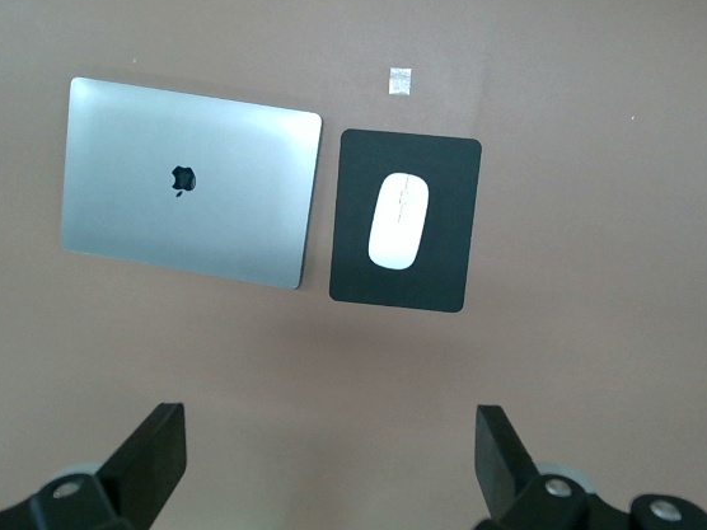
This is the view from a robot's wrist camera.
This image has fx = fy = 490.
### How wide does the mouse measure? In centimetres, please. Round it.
6

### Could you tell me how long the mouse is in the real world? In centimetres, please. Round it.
11

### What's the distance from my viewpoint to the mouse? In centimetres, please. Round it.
58

